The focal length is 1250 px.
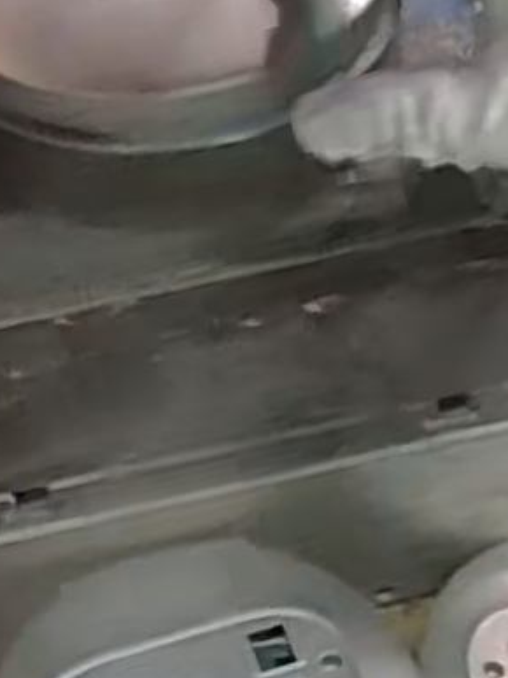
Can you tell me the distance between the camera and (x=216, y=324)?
14.48 inches

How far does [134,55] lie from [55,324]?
0.079m

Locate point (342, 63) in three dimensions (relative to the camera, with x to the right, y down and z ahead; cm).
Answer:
(2.6, -8.2, 37.4)

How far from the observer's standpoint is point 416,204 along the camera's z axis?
0.367m

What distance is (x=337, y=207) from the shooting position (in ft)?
1.218

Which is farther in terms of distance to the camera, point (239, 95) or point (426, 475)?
point (426, 475)

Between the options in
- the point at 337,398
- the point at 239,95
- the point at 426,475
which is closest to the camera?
the point at 239,95

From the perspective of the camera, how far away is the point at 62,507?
1.361 ft

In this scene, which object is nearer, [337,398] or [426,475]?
[337,398]

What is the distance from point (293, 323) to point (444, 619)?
14.7 cm

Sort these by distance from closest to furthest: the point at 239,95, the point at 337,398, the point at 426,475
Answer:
the point at 239,95, the point at 337,398, the point at 426,475

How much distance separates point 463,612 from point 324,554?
56mm

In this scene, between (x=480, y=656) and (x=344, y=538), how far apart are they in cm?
6.6

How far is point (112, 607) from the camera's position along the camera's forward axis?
0.423 metres

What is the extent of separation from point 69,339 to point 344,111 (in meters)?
0.102

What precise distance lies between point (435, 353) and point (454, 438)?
5.2cm

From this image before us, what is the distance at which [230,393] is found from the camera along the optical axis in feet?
1.296

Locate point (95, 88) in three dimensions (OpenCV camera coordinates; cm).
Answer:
(-4.4, -7.0, 34.9)

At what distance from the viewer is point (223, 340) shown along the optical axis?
37.4 cm

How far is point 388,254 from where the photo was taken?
0.365 meters

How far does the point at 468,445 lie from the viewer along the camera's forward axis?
0.448 metres

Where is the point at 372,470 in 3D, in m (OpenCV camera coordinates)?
(0.042, 0.047, 0.449)
